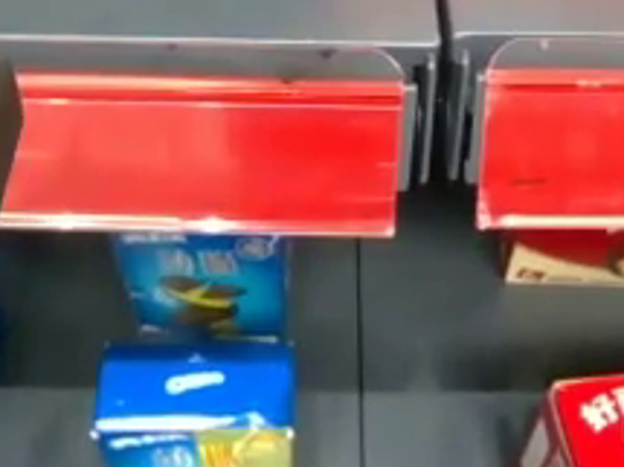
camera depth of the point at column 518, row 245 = 23.6 inches
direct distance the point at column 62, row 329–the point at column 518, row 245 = 11.7 inches
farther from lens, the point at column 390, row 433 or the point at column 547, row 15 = the point at column 390, row 433
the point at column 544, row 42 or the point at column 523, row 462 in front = the point at column 544, row 42
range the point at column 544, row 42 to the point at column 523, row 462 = 14.7 inches
